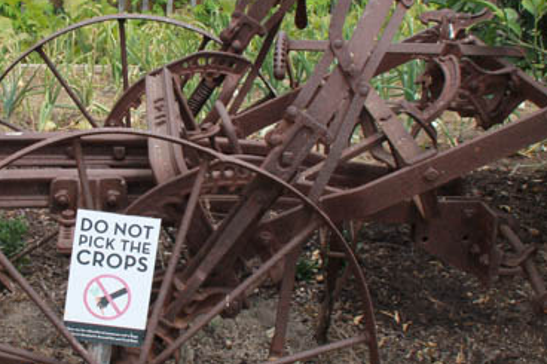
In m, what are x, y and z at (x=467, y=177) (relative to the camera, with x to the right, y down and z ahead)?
(0.82, -0.02, 4.54)

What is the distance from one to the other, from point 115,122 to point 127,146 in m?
0.40

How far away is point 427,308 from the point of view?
3.71 m

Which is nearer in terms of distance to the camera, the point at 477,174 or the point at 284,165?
the point at 284,165

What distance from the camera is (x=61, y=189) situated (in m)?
2.50

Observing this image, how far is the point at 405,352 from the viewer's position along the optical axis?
341 centimetres

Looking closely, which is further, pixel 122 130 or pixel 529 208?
pixel 529 208

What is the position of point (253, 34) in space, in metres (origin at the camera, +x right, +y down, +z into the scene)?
(-0.06, -0.43, 3.04)

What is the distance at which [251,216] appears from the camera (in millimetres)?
2292

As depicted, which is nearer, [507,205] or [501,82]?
[501,82]

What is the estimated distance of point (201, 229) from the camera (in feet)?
8.26

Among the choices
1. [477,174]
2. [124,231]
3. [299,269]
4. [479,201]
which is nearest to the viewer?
[124,231]

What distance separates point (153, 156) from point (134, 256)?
43 cm

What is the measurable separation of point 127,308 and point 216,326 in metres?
1.32

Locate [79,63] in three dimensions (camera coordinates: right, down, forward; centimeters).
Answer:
(-106, -65, 557)

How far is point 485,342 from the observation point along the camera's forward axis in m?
3.51

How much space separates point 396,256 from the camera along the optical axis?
13.3 ft

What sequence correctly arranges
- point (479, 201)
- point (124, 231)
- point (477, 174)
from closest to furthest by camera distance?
point (124, 231) → point (479, 201) → point (477, 174)

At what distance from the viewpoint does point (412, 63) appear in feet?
15.6

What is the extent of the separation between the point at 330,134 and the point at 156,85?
2.50ft

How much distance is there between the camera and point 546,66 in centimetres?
342

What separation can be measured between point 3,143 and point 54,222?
1.13 m

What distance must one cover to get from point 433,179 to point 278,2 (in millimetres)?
795
